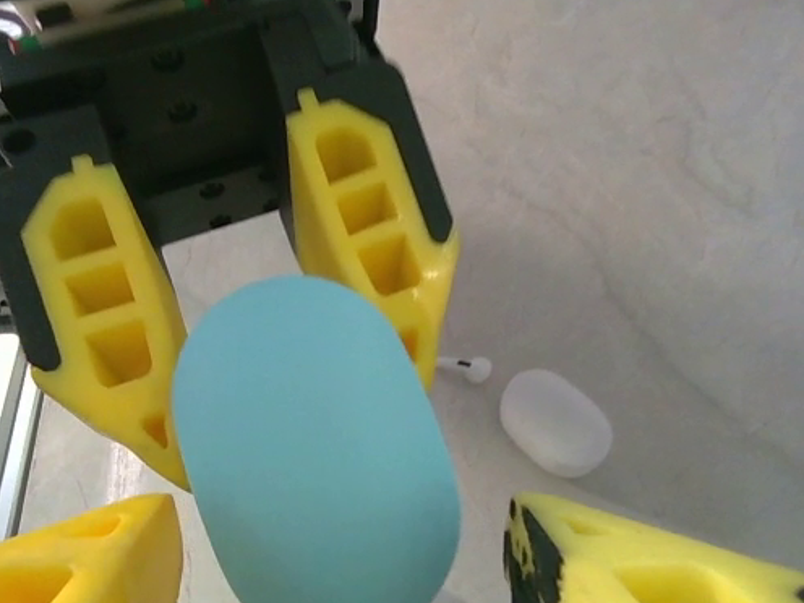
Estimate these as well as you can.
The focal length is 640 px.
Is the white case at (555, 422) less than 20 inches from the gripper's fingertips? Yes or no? yes
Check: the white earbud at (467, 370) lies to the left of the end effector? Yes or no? no
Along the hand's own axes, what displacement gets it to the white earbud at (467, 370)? 2.9 inches to the right, then 5.1 inches down, then 9.3 inches forward
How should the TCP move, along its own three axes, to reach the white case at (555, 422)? 4.4 inches to the right, then 5.2 inches down, then 7.6 inches forward
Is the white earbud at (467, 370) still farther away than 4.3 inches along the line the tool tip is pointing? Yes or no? yes
